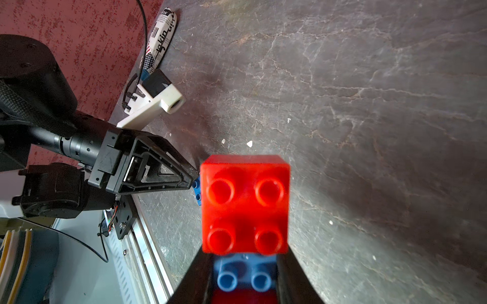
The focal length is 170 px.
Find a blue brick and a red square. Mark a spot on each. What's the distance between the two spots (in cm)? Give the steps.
Blue brick: at (241, 270), depth ≈ 7.0 cm
Red square: at (244, 182), depth ≈ 6.0 cm
Offset across the image ≈ 3.6 cm
Depth offset = 7.0 - 6.0 = 1.0 cm
Total distance = sqrt(offset across the image^2 + depth offset^2) = sqrt(3.6^2 + 1.0^2) = 3.7 cm
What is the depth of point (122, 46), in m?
0.528
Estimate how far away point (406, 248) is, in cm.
13.7
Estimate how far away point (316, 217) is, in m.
0.176
